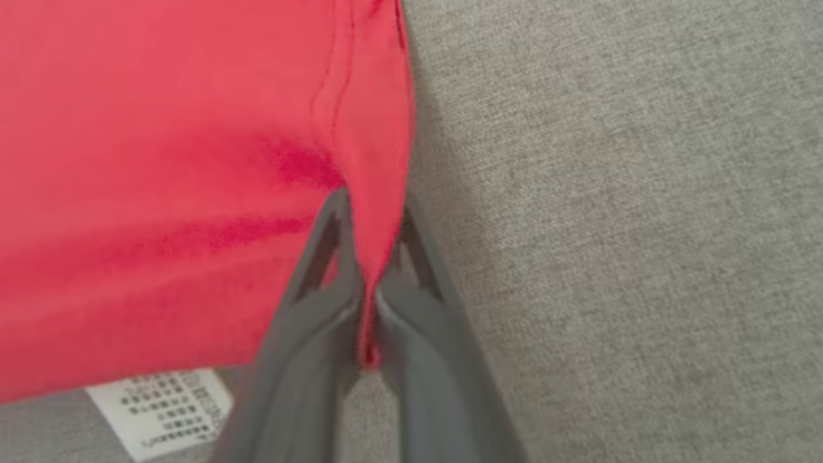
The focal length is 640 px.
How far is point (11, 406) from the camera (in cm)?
17.3
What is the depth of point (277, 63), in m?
0.189
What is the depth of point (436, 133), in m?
0.163
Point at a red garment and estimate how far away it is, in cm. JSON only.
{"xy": [24, 148], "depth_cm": 20.7}
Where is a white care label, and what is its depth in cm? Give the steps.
Location: (163, 409)
Edges: (155, 375), (170, 451)
Apparent size = √((170 − 155)² + (451 − 375)²) = 77 px
True size ≈ 1.9 cm
Depth = focal length × true size / apparent size = 640 × 1.9 / 77 = 15.8 cm
